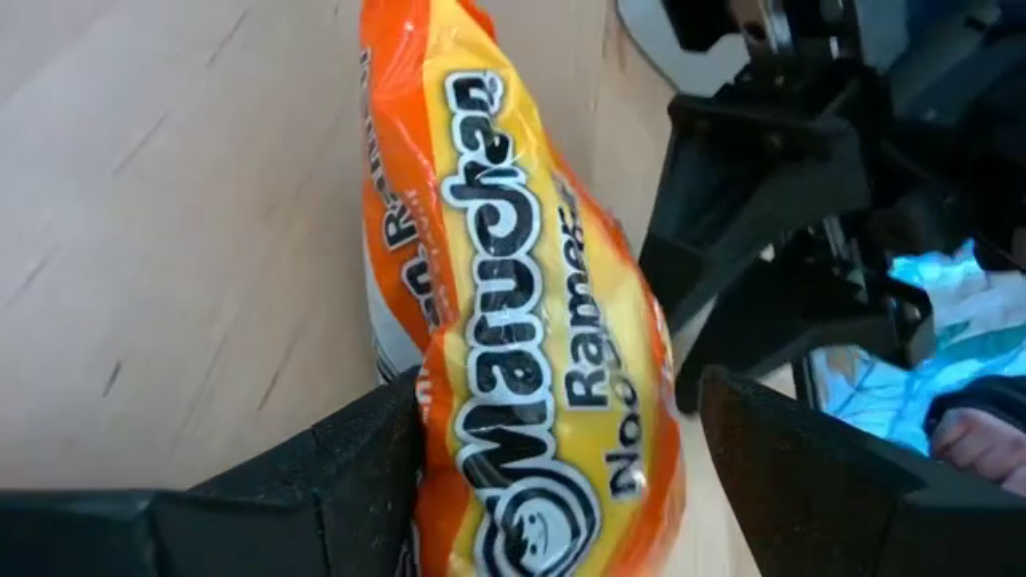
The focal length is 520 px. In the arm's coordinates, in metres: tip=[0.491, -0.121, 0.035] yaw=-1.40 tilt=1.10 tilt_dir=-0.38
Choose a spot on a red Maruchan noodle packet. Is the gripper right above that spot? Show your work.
Red Maruchan noodle packet: pixel (515, 305)
Where the gripper would land: (463, 416)
Offset right in the picture: about -0.029 m (as if seen from straight overhead; perspective puts the point's pixel right of the landing spot)
Offset up in the picture: about 0.003 m
Picture right, in the arm's axes = (cos(yaw), sin(yaw)) = (cos(-1.40), sin(-1.40)) = (0.170, -0.985)
Picture up, in the arm's axes = (-sin(yaw), cos(yaw)) = (0.985, 0.170)
Move = offset right * picture right + offset up * picture up = -0.029 * (0.170, -0.985) + 0.003 * (0.985, 0.170) = (-0.002, 0.029) m
New position = tip + move = (0.491, -0.121) + (-0.002, 0.029) = (0.489, -0.092) m
Distance to move = sqrt((-0.002)^2 + 0.029^2) = 0.029 m
Lined up (within 0.02 m)? 0.029 >= 0.02, so no
